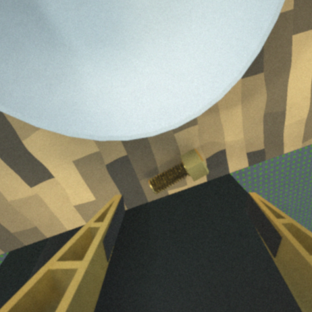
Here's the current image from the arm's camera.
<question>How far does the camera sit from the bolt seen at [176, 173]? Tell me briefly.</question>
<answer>In camera coordinates, the bolt seen at [176, 173] has a depth of 5.7 in.</answer>
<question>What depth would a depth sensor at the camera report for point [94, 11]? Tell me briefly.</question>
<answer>Point [94, 11] has a depth from the camera of 4.1 in.</answer>
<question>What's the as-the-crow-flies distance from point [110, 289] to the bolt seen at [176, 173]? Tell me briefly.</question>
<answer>The 3D distance between point [110, 289] and the bolt seen at [176, 173] comes to 18.4 in.</answer>
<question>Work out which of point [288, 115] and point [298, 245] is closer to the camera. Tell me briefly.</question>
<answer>Point [288, 115] and point [298, 245] differ in depth, and the closer of them is point [298, 245].</answer>
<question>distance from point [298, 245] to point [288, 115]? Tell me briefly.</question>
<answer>The distance from point [298, 245] to point [288, 115] is 5.4 in.</answer>
